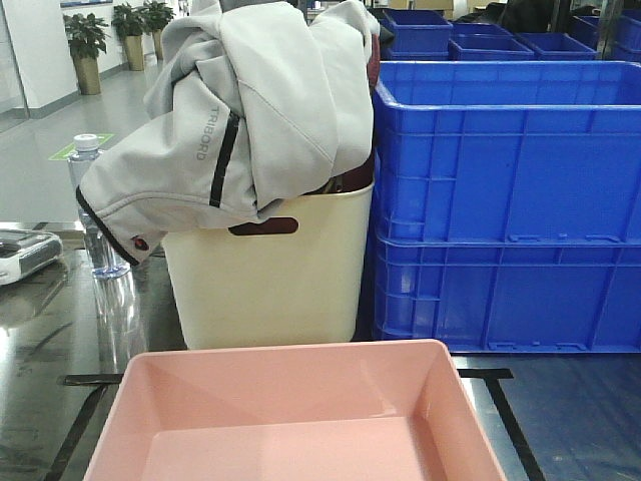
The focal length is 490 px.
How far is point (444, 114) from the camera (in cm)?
51.7
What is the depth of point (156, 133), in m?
0.453
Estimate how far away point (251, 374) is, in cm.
51.7
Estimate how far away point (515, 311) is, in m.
0.629
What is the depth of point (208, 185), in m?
0.429
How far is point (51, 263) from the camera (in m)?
0.839
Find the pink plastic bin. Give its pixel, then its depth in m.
(408, 399), 0.545 m
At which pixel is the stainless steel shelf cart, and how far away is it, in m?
(62, 331), 0.699 m
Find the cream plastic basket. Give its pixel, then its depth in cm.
(306, 285), 58.6 cm
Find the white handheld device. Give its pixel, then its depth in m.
(21, 254), 0.786 m
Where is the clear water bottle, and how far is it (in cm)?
(86, 151), 73.9 cm
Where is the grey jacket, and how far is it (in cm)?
(252, 107), 41.1 cm
